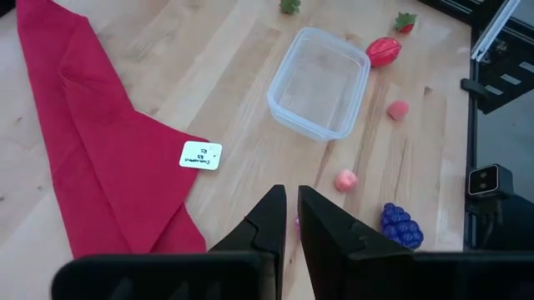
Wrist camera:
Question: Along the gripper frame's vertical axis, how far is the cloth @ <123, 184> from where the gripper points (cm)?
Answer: down 8.4

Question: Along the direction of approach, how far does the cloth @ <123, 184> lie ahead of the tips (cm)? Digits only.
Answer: 17.8

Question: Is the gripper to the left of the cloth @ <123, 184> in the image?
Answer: no

